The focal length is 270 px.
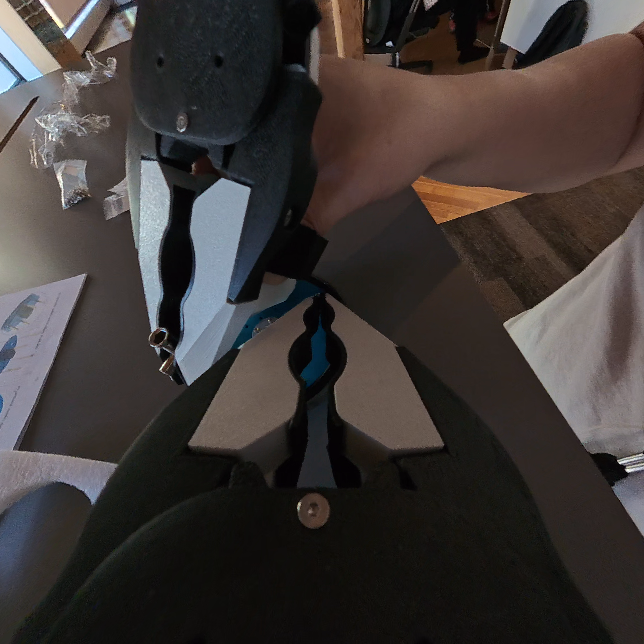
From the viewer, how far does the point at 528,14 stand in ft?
6.86

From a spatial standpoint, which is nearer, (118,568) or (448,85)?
(118,568)

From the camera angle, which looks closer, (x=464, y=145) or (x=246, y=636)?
(x=246, y=636)

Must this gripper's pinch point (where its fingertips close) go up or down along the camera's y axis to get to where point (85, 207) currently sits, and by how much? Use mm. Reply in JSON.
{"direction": "up", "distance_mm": 123}

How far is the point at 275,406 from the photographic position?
75 mm

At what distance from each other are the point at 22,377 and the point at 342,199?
28.6cm

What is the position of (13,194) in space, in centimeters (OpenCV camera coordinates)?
(-43.9, -18.1, 38.5)

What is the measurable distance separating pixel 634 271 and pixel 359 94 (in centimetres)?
17.1

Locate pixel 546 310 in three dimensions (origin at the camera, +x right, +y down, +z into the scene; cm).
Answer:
(16.5, -0.8, 19.8)

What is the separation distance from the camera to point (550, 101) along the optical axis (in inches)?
6.04

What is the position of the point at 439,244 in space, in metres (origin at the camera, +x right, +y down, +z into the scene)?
(0.085, -0.056, 0.196)

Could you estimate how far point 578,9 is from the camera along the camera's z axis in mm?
1734

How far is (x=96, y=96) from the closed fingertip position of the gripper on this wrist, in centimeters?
68.4

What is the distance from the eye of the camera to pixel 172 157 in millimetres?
107

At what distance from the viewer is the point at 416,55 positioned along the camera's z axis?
2.75m

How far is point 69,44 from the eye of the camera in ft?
13.04

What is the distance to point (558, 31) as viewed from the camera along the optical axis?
183.9 centimetres

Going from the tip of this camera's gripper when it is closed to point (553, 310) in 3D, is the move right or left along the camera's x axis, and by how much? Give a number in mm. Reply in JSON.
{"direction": "right", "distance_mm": 161}

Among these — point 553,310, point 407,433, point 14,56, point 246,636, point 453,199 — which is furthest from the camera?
point 14,56

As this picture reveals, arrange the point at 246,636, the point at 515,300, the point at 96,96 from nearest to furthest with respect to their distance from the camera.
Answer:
1. the point at 246,636
2. the point at 96,96
3. the point at 515,300

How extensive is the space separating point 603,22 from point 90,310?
3059 millimetres

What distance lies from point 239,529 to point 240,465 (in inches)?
0.55

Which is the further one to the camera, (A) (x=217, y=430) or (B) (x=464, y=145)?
(B) (x=464, y=145)

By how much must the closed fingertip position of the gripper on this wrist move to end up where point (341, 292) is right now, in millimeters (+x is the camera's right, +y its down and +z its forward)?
(15, -6, 41)

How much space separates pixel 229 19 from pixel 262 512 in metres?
0.13

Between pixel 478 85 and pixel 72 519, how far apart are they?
32.5cm

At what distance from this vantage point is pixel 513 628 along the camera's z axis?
38 millimetres
